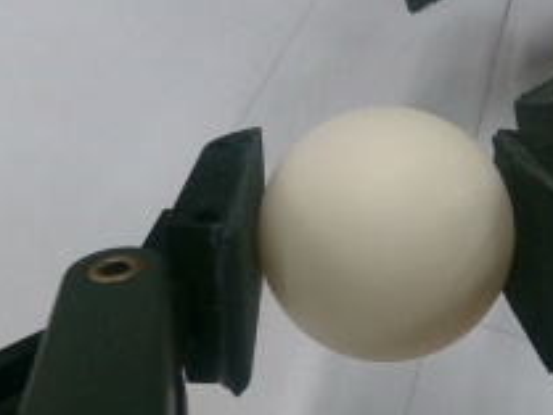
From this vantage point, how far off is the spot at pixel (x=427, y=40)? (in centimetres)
27.7 centimetres.
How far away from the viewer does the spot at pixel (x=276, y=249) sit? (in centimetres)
About 8.9 centimetres from the camera.
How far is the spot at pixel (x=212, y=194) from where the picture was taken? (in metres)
Maybe 0.085 metres.
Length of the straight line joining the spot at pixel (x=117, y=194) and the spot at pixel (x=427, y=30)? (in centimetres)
17.2 centimetres or so.
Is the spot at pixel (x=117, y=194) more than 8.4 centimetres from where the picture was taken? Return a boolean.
true
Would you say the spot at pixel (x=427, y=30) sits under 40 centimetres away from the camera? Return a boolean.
true
